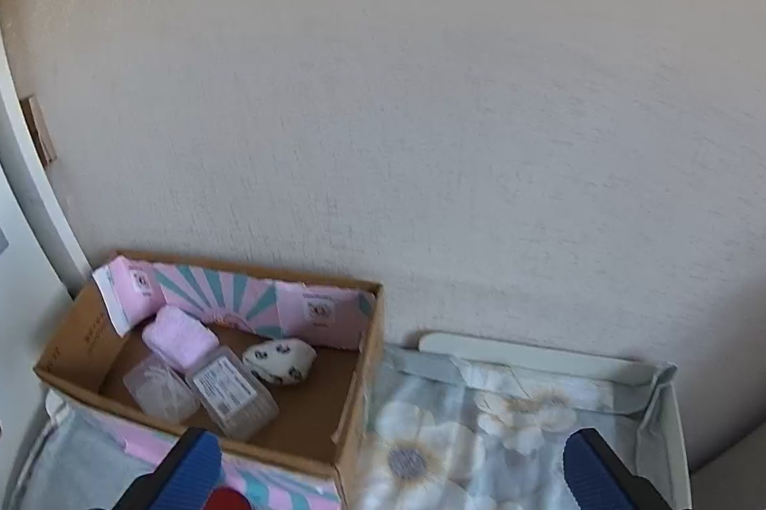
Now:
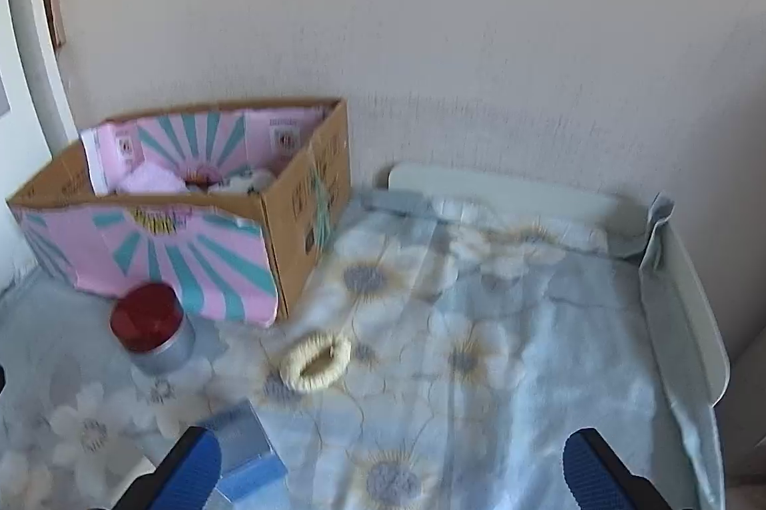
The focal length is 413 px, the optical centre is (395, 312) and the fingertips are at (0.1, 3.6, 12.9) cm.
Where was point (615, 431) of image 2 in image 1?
out of view
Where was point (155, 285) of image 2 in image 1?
[225, 490]
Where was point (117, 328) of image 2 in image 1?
out of view
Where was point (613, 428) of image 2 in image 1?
out of view
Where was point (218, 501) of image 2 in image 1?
out of view
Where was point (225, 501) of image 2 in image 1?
out of view
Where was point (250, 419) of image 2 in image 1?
out of view
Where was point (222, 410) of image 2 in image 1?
out of view
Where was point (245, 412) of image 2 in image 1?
out of view
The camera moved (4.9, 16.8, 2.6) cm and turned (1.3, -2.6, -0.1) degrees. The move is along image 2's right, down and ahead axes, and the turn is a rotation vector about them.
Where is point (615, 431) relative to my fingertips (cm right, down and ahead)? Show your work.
In image 1: out of view, so can't triangulate
Depth by eye ~ 22.5 cm
Right of the camera ~ 13.9 cm
Down from the camera ~ 7.5 cm
Offset = (right, down, depth) - fingertips = (13.9, 7.5, 22.5) - (0.1, 3.6, 12.9) = (13.8, 3.9, 9.6) cm
Is that point where the fingertips would close? no
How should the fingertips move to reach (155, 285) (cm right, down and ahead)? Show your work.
In image 1: (225, 490)
Lens distortion: too large to triangulate
Depth by eye ~ 26.2 cm
Right of the camera ~ -17.4 cm
Down from the camera ~ -2.0 cm
Offset = (right, down, depth) - fingertips = (-17.4, -2.0, 26.2) - (0.1, 3.6, 12.9) = (-17.5, -5.6, 13.3) cm
Is that point where the fingertips would close? no
